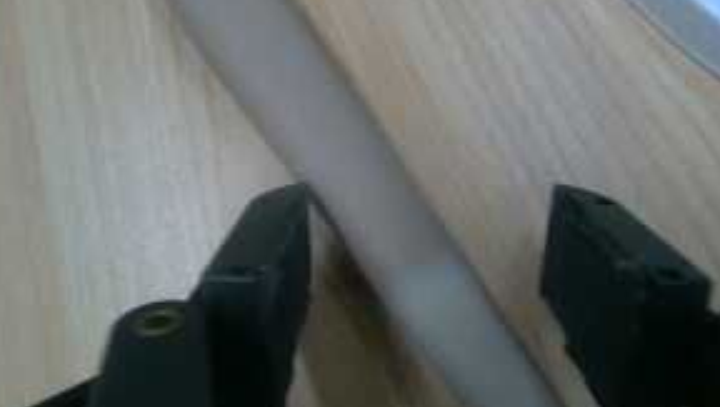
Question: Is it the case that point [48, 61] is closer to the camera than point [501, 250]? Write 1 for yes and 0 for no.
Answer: 0

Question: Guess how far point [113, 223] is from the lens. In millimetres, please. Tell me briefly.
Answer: The camera sees point [113, 223] at a depth of 120 millimeters.

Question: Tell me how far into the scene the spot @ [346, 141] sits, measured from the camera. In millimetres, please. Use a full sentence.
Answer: The z-distance from the camera to the spot @ [346, 141] is 102 millimeters.

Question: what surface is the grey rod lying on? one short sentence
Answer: It's lying on a light wood-grain surface.

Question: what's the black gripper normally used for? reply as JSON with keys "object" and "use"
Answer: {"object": "black gripper", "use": "grasping and holding objects"}

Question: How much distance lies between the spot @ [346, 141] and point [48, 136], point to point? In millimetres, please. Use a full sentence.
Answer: The real-world distance between the spot @ [346, 141] and point [48, 136] is approximately 75 millimeters.

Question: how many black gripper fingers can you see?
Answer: two fingers

